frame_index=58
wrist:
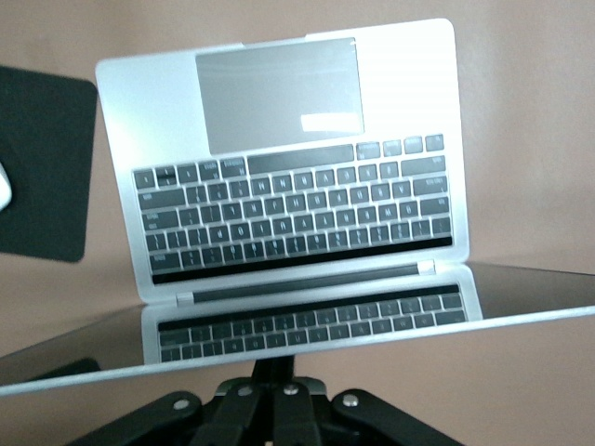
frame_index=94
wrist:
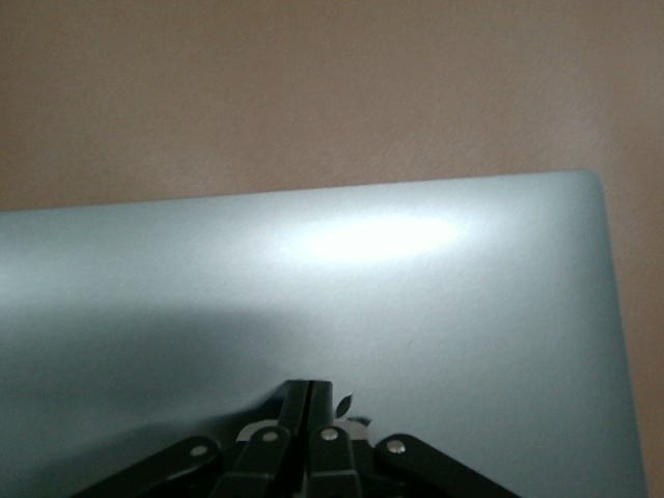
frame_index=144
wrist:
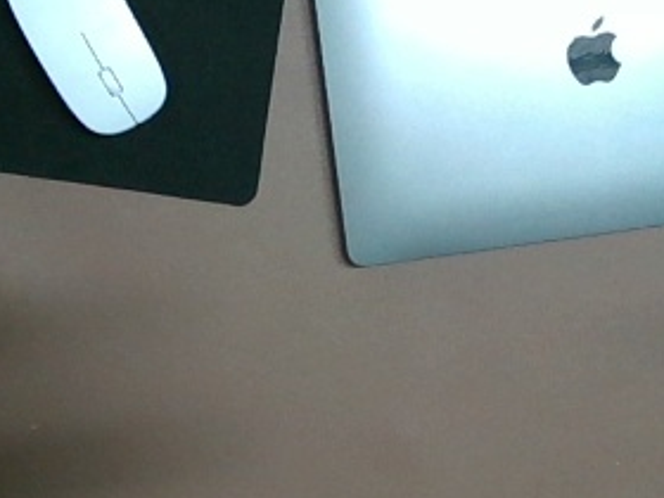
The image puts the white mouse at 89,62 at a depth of 493 mm.
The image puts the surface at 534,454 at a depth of 574 mm.
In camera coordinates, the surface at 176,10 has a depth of 514 mm.
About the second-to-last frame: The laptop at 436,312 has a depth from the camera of 179 mm.
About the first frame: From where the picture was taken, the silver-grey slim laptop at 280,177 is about 312 mm away.
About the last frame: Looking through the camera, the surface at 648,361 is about 570 mm away.
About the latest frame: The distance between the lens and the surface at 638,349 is 568 mm.
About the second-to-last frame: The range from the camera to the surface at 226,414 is 156 mm.
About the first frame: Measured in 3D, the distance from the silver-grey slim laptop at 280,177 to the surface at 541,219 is 242 mm.
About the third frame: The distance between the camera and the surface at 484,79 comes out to 527 mm.
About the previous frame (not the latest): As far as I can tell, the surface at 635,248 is 213 mm from the camera.
